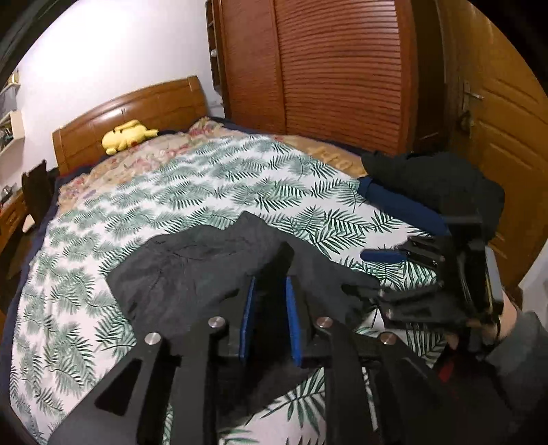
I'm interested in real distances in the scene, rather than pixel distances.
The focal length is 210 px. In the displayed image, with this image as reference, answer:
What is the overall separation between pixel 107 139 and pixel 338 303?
1.745 m

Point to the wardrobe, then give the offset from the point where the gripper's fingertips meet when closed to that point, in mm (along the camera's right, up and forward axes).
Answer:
(341, 68), offset (278, 668, 496)

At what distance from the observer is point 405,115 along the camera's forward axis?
533 mm

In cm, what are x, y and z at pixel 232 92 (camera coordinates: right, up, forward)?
(-30.9, 103.4, 136.2)

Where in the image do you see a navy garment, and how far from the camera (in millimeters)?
[403,208], 376 millimeters

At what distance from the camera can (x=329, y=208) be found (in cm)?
49.7

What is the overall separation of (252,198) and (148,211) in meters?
0.345

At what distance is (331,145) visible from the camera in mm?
704

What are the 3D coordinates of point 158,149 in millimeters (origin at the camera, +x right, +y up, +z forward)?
(-752, 514, 1183)

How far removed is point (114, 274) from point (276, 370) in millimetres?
368

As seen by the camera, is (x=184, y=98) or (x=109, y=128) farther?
(x=184, y=98)

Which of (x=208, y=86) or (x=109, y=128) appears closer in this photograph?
(x=109, y=128)

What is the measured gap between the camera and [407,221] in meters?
0.376

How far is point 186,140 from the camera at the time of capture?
125.3 cm

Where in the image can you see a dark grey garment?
[192, 273]

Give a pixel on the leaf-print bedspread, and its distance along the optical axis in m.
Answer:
(206, 192), 0.627 m

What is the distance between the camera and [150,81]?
4.219ft

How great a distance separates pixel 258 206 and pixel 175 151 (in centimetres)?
87.6

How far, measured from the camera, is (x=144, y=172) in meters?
0.920

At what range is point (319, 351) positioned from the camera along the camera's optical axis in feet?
0.212

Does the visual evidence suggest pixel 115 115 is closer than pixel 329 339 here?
No
